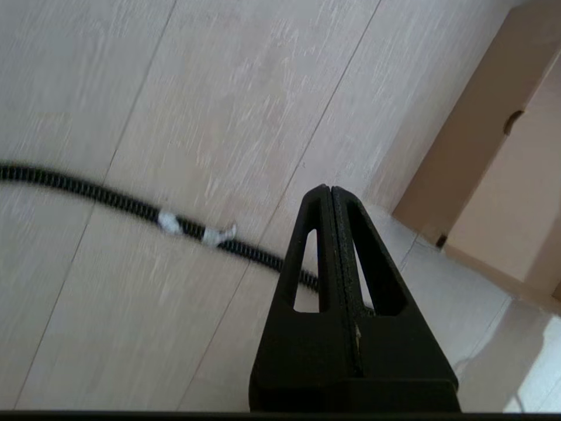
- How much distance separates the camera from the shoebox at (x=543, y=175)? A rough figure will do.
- Around 52 cm.
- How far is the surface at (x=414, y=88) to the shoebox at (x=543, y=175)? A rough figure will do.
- Around 24 cm.
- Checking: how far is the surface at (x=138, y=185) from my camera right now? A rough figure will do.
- Around 47 cm.
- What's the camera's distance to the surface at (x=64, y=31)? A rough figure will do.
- Around 42 cm.
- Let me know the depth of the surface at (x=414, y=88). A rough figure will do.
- Around 47 cm.
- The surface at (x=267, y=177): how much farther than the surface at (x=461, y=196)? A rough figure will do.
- Around 7 cm.
